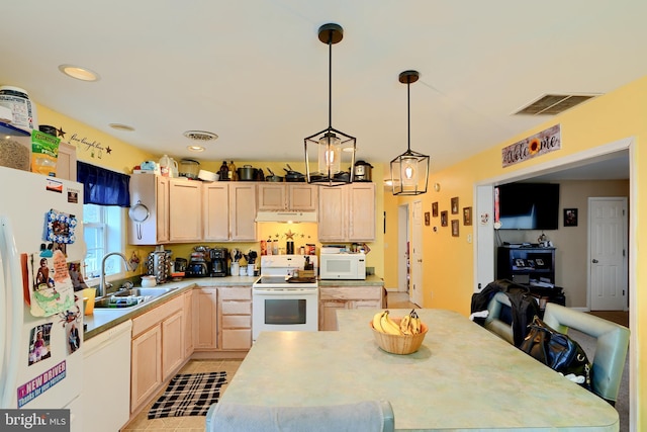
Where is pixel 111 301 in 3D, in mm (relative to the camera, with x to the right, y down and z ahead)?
(-1826, 741, 2643)

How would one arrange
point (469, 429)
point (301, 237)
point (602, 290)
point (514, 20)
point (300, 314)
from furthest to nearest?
point (602, 290) → point (301, 237) → point (300, 314) → point (514, 20) → point (469, 429)

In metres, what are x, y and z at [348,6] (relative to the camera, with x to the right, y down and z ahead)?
(0.10, -0.86, 1.26)

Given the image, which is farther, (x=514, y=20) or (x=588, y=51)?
(x=588, y=51)

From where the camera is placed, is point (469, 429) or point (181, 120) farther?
point (181, 120)

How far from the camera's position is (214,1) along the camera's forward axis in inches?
48.4

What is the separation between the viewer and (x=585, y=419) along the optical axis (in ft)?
3.13

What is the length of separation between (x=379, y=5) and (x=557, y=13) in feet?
2.51

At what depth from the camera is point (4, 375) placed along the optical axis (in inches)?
45.1

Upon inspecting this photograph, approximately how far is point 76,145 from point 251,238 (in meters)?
1.94

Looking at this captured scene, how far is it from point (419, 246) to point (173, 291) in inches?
173

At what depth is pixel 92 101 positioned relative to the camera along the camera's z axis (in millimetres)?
2184

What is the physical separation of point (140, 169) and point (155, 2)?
2.55 metres

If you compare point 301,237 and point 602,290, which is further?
point 602,290

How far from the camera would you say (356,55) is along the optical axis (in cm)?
160

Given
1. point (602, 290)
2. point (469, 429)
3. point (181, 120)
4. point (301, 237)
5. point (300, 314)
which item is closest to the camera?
point (469, 429)

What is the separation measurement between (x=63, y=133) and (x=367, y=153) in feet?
9.43

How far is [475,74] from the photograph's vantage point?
5.92 feet

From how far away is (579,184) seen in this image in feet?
18.1

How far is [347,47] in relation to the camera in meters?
1.53

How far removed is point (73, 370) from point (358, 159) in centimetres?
332

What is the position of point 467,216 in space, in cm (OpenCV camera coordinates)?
(186, 0, 395)

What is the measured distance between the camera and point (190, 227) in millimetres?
3713
